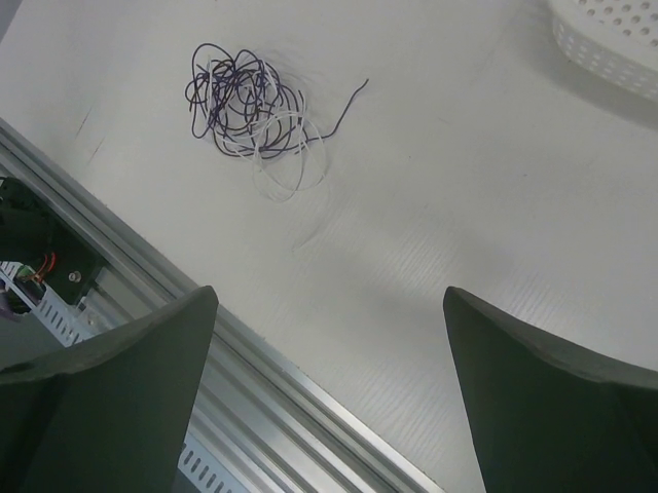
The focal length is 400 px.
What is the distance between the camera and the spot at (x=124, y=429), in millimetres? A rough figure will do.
The estimated depth of the spot at (x=124, y=429) from the camera is 86 mm.

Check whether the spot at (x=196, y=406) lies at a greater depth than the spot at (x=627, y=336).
yep

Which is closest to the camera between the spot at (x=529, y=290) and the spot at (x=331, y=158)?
Comparing the spot at (x=529, y=290) with the spot at (x=331, y=158), the nearer to the camera is the spot at (x=529, y=290).

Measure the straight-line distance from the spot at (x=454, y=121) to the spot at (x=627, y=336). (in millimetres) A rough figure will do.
The straight-line distance between the spot at (x=454, y=121) and the spot at (x=627, y=336) is 223 mm.

